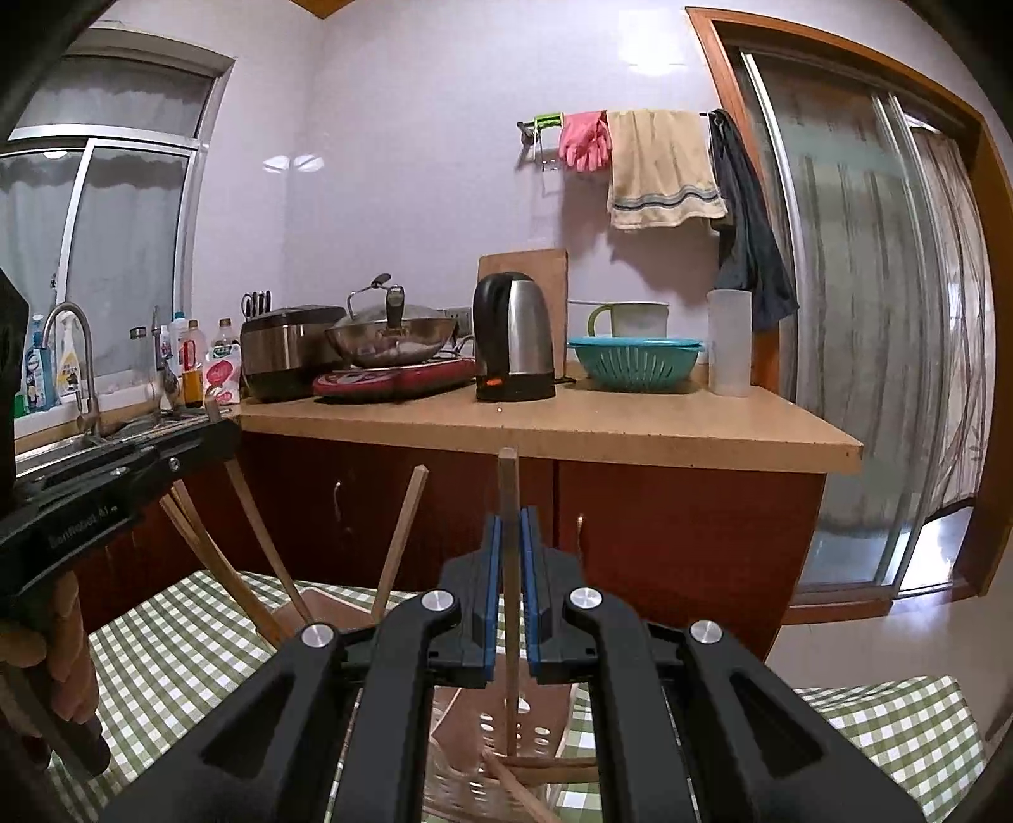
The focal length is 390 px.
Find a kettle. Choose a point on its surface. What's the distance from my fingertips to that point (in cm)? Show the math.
Where the fingertips would meet: pixel (513, 533), depth ≈ 12.9 cm
Kettle: pixel (508, 309), depth ≈ 63.7 cm
Ahead = object depth − fingertip depth = 63.7 − 12.9 = 50.8 cm
Right of the fingertips ≈ -0.4 cm
Down from the fingertips ≈ -23.3 cm
Distance = √(ahead² + right² + down²) = √(50.8² + (-0.4)² + (-23.3)²) = 55.9 cm
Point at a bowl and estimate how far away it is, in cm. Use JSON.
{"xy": [620, 364], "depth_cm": 72.2}
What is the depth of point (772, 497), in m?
0.405
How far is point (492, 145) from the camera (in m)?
0.958
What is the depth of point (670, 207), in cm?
76.0
